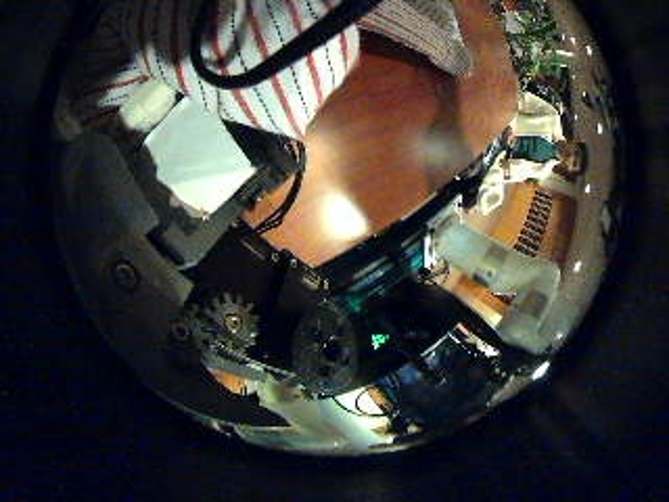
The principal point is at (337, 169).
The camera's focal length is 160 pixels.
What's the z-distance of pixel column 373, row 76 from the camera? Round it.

Pixel column 373, row 76 sits about 0.12m away.

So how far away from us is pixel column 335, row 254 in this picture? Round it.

Maybe 0.15m.

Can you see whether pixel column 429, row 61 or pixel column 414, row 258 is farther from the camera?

Pixel column 414, row 258 is further away.

